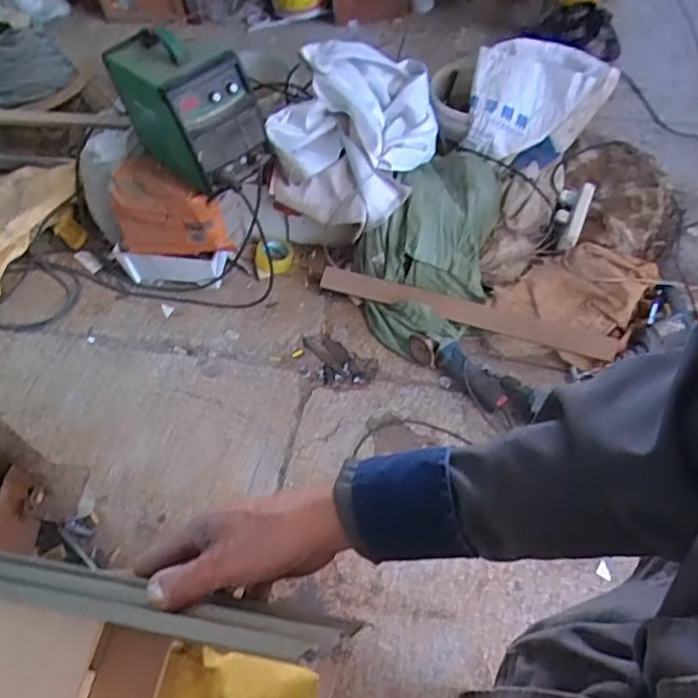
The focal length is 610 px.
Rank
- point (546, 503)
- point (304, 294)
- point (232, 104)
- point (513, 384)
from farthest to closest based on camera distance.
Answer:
1. point (304, 294)
2. point (513, 384)
3. point (232, 104)
4. point (546, 503)

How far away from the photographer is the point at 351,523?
391 mm

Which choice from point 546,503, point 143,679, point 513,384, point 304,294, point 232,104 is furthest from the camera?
point 304,294

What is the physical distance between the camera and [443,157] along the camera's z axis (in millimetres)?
1712

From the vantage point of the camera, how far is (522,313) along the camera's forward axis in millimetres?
1658

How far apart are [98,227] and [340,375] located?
3.084ft

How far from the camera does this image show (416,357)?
1634mm

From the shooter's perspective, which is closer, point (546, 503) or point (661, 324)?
point (546, 503)

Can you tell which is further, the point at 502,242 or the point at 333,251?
the point at 333,251

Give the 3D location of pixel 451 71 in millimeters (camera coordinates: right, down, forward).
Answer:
(291, -790, 1738)

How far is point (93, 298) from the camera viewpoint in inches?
73.99

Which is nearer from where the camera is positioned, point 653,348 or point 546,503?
point 546,503

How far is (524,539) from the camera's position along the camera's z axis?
376 mm

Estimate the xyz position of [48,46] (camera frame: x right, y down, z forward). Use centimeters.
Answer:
(-89.9, -90.5, 182.6)

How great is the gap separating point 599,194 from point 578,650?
4.875ft

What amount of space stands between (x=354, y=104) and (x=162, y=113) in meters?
0.487

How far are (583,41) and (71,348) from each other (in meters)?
1.866

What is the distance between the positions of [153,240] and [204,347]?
0.332m

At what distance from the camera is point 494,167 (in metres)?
1.735

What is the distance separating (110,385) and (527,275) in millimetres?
1196

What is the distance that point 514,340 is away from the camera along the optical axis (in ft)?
5.487

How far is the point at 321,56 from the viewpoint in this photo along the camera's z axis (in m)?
1.517

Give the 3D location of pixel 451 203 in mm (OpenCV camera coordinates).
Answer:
(280, -397, 1672)
